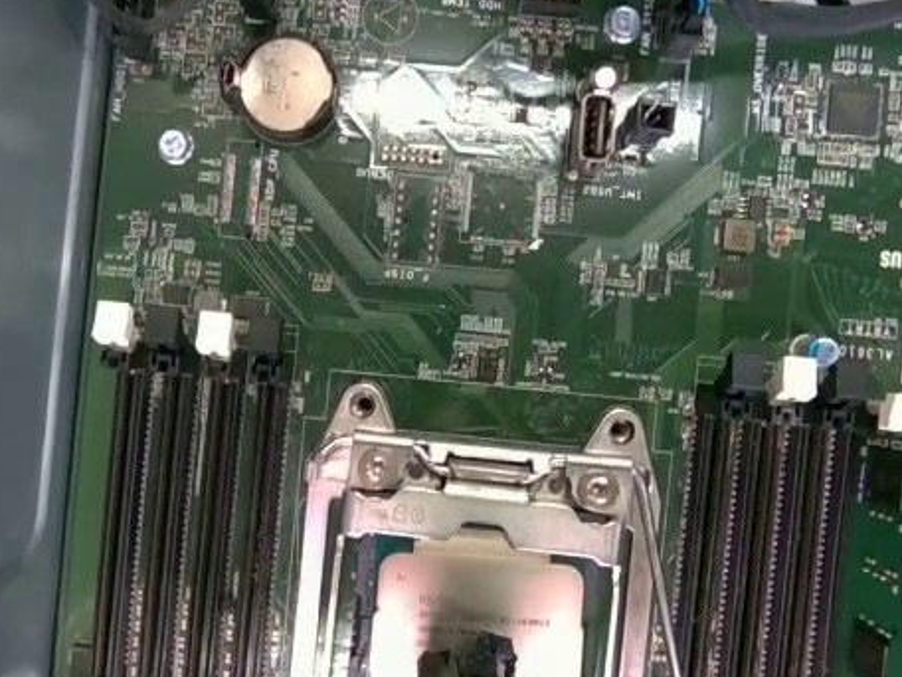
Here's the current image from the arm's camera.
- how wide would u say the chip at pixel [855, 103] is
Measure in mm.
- 12mm
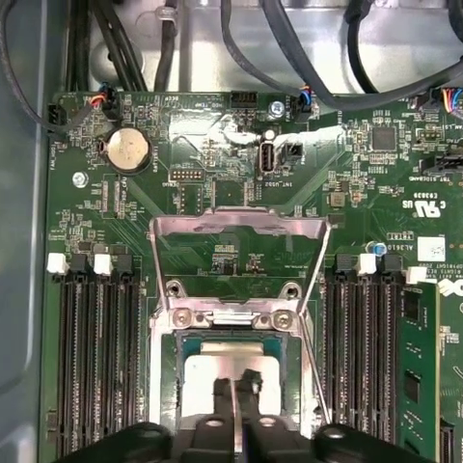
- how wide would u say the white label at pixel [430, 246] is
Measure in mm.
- 13mm
